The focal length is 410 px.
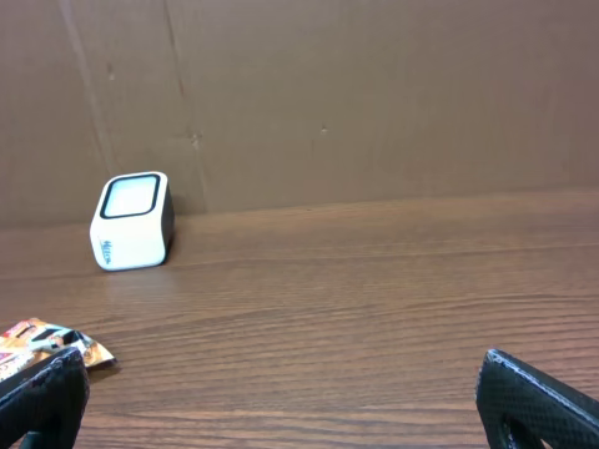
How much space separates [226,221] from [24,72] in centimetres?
36.1

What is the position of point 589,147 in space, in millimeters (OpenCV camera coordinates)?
(415, -110, 596)

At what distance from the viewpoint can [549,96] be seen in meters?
0.563

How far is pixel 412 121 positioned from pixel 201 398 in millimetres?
455

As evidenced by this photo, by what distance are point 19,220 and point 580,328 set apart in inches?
31.22

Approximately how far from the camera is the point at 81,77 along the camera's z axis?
56.1 centimetres

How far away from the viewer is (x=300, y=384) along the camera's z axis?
1.049 feet

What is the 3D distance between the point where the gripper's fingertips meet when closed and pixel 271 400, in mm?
236

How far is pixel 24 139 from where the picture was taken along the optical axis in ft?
1.981

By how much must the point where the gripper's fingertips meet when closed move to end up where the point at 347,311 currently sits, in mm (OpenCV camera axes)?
(51, 50, 304)

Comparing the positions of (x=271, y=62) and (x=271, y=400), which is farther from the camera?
(x=271, y=62)

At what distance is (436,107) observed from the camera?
0.572 metres

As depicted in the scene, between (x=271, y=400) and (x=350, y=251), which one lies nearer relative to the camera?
(x=271, y=400)

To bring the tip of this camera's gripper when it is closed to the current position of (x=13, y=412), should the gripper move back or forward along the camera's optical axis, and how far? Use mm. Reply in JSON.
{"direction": "back", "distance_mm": 27}

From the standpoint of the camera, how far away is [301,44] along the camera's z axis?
537 mm

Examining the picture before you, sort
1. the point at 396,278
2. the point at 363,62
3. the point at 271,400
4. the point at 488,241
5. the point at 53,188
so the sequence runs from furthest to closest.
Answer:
the point at 53,188 > the point at 363,62 > the point at 488,241 > the point at 396,278 > the point at 271,400

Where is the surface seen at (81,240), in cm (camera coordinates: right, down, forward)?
(-33.3, 2.4, 60.1)

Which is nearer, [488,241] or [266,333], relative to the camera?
[266,333]

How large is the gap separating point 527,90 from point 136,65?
538mm

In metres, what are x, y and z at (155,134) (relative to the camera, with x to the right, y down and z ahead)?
(-0.217, -0.136, 0.597)

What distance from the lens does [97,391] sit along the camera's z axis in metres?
0.329

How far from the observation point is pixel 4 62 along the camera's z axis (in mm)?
553

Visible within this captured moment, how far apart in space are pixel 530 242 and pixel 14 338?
54.9 cm

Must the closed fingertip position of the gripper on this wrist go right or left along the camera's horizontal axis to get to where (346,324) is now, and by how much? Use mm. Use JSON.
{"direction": "right", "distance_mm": 48}

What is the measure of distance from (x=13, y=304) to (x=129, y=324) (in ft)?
0.550

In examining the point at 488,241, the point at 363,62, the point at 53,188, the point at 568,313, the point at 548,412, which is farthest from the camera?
the point at 53,188

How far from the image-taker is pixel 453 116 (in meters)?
0.577
